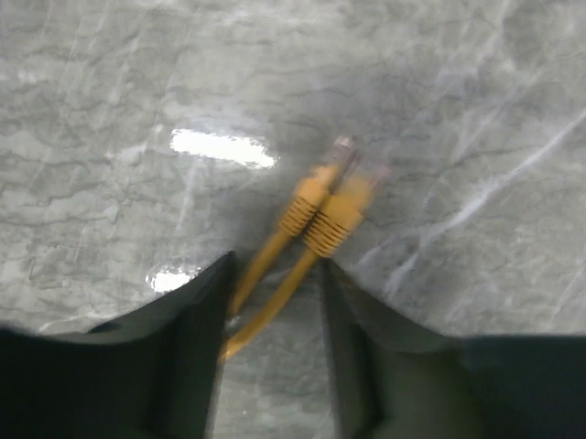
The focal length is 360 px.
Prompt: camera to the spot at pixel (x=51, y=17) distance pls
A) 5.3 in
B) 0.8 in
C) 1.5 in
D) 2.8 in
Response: A

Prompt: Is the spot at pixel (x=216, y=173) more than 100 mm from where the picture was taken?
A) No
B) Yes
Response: B

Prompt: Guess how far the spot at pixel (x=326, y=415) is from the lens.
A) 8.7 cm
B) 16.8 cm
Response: B

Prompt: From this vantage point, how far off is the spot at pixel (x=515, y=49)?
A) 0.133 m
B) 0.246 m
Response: A

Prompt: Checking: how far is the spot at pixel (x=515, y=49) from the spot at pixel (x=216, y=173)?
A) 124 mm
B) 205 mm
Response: A

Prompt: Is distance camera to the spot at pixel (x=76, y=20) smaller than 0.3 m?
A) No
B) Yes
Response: B

